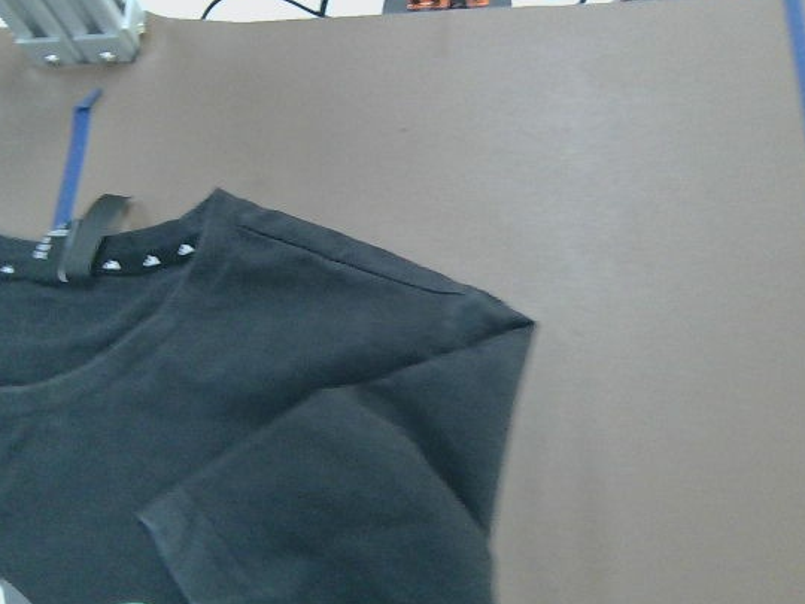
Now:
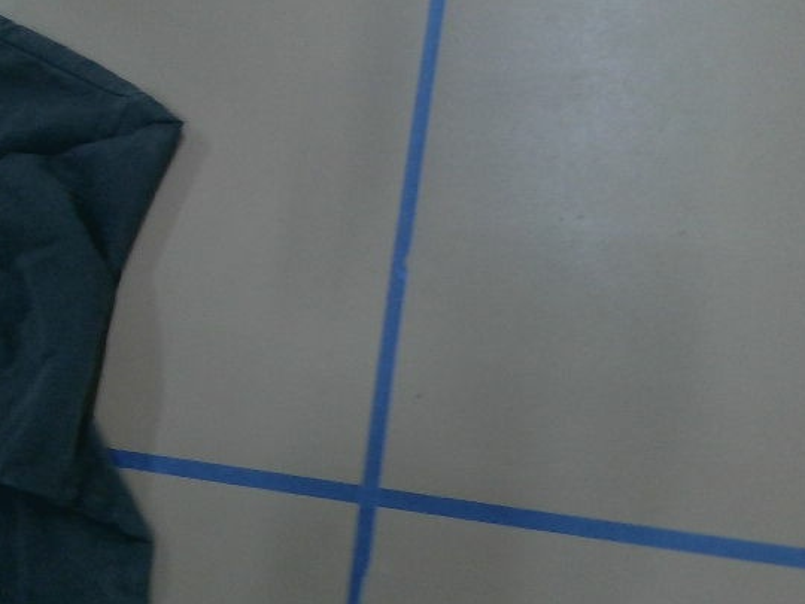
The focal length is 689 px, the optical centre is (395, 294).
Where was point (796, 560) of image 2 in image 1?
out of view
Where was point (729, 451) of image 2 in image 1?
out of view
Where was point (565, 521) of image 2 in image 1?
out of view
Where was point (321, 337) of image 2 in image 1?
out of view
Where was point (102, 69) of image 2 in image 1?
[401, 259]
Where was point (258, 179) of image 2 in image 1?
[660, 390]
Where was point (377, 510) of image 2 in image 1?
out of view
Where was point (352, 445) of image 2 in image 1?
out of view
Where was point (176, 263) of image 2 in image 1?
[576, 522]
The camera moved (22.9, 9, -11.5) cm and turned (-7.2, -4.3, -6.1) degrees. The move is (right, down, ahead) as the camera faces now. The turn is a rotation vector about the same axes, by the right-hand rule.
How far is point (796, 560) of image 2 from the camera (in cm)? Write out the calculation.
In image 1: out of view, so can't triangulate
Depth ~ 34.1 cm
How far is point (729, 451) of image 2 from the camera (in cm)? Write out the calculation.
In image 1: out of view, so can't triangulate
Depth ~ 35.6 cm
